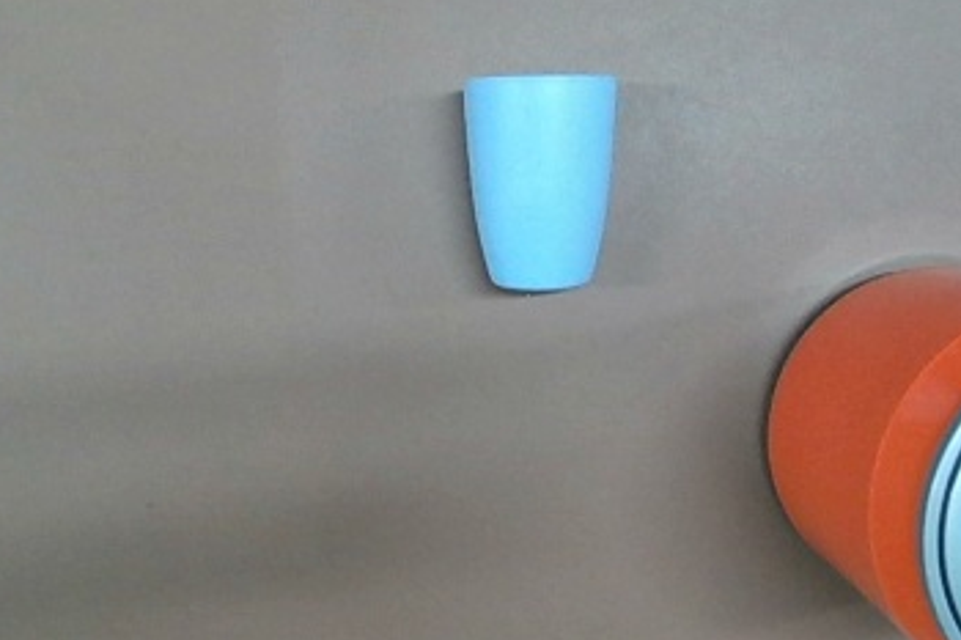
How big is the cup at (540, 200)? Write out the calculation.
Actual span ≈ 10.9 cm
Edges: (540, 75), (540, 289)
Span in pixels = 289 - 75 = 214 px
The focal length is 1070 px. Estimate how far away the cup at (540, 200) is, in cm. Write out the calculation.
Depth = focal length * actual span / span in pixels = 1070 * 10.9 / 214 = 54.5 cm
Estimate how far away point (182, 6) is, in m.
0.58
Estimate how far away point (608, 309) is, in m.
0.60
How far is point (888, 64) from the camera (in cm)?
58.2
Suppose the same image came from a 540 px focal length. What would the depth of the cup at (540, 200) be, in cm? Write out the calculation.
Depth = focal length * actual span / span in pixels = 540 * 10.9 / 214 = 27.5 cm
